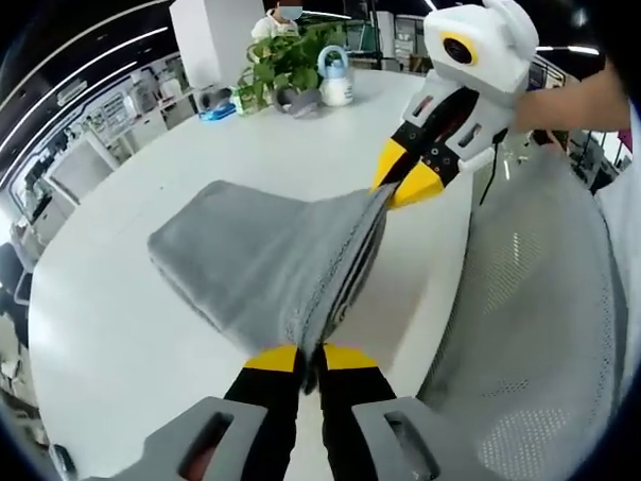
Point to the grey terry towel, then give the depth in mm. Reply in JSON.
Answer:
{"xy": [265, 263], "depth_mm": 253}

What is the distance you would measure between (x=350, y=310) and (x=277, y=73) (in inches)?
27.09

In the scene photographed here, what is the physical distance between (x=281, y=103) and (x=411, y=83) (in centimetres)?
84.6

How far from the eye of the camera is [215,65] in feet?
6.824

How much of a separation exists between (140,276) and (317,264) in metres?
0.283

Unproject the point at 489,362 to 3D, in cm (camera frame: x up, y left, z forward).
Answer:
(-11.0, -15.4, 13.7)

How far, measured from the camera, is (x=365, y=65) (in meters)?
2.048

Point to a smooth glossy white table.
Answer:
(125, 335)

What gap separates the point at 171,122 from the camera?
2.690m

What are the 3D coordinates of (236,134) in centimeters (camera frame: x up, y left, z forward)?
(30.6, 24.2, 56.5)

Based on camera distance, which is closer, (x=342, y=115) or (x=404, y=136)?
(x=404, y=136)

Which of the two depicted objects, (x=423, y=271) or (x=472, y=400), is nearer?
(x=472, y=400)

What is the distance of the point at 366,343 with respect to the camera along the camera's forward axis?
0.636ft

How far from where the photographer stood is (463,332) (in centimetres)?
18.2

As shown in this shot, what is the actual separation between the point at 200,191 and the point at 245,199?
110mm

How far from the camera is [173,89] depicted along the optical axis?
200.4 cm

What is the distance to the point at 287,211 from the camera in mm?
308

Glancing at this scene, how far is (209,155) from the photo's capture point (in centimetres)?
49.7

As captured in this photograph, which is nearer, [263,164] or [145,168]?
[263,164]
